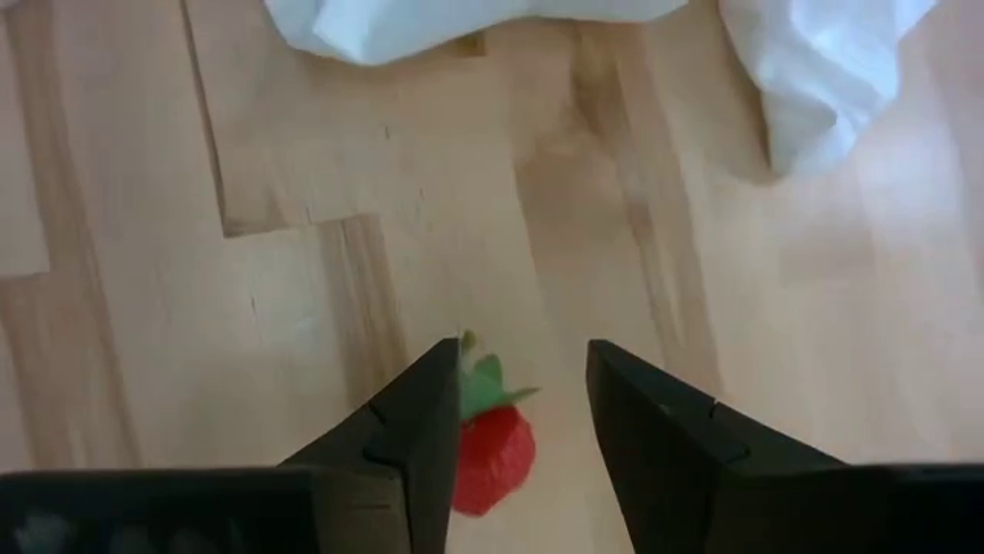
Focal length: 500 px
1. State the gripper-frame displacement from the fingertips to the red strawberry at pixel x=492, y=453. (Unit: metres) Positive means right and down and forward.
(-0.010, 0.042, 0.020)
